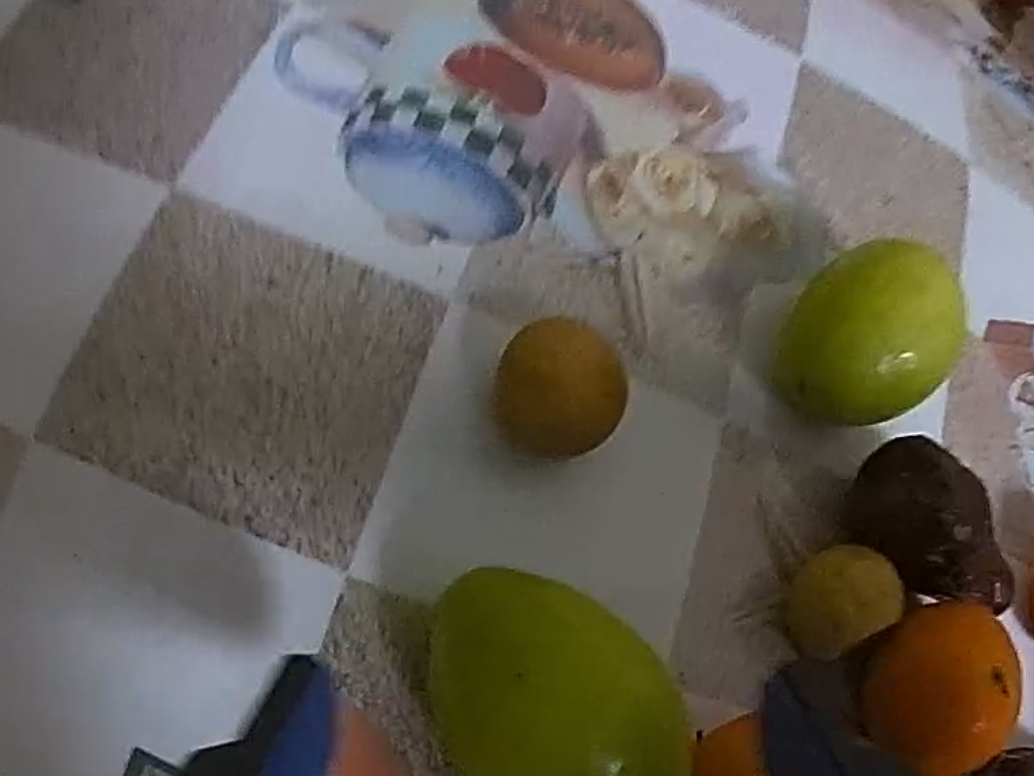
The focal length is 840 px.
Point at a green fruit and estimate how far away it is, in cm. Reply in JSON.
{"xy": [559, 716], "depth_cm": 12.3}
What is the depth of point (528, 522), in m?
0.165
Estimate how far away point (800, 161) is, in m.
0.216
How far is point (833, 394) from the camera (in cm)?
17.5
